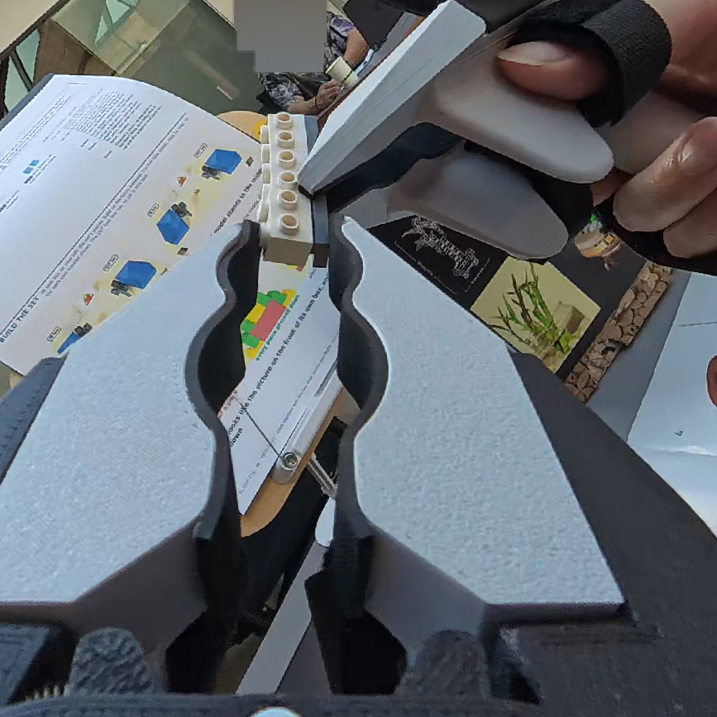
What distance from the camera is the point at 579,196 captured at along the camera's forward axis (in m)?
0.208

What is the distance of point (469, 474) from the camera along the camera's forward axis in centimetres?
8.0

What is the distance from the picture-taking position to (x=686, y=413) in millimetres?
444

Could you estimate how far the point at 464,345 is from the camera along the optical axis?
0.099m
